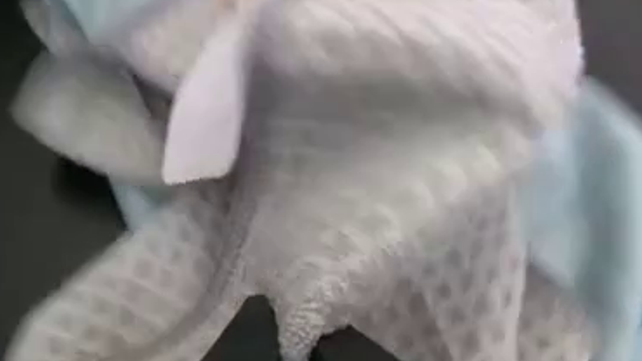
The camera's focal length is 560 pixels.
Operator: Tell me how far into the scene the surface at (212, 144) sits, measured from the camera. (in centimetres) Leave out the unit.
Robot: 14.6
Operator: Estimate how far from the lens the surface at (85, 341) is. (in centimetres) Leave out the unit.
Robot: 14.0
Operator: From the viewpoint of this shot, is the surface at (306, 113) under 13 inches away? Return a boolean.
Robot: True
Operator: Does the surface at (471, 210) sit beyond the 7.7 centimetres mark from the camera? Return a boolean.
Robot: True
